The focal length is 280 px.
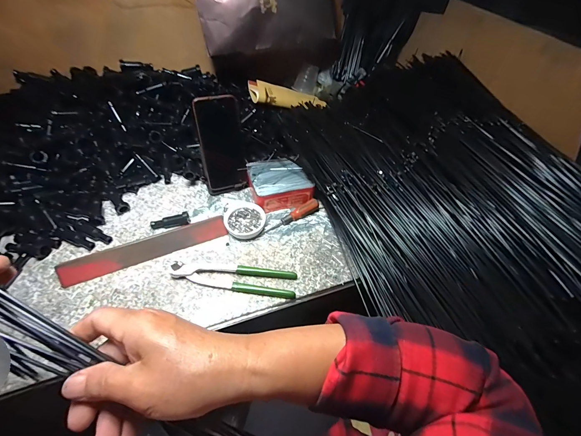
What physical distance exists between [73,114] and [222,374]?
64.0 cm

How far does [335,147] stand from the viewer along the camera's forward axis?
1.802 feet

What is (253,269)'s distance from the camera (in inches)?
18.32

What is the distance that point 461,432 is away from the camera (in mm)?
190

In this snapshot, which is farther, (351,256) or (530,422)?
(351,256)

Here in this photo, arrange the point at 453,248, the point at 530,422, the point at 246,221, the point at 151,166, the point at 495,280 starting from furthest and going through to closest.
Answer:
the point at 151,166, the point at 246,221, the point at 453,248, the point at 495,280, the point at 530,422

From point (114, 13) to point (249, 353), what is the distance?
728 mm

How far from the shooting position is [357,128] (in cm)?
56.2

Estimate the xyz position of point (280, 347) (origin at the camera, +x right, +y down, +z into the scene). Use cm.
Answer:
(-0.7, 9.1, 19.9)

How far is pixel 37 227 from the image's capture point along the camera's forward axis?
48.4 centimetres

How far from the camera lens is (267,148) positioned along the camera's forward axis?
632 millimetres

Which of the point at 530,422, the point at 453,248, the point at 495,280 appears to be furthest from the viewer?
the point at 453,248

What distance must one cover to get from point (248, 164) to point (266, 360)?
0.438m

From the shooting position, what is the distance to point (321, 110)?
0.619 m

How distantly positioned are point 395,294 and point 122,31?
0.770 metres

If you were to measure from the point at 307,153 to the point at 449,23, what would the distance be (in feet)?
1.488

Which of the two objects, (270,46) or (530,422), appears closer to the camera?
(530,422)

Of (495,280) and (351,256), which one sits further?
(351,256)

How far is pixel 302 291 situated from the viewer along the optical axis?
455 millimetres

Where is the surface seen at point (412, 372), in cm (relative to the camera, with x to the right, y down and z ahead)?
(9.1, 11.6, 21.1)

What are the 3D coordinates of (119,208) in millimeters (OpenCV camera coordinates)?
(-318, -18, 526)

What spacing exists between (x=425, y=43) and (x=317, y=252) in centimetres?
59.6

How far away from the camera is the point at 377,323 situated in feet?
0.769
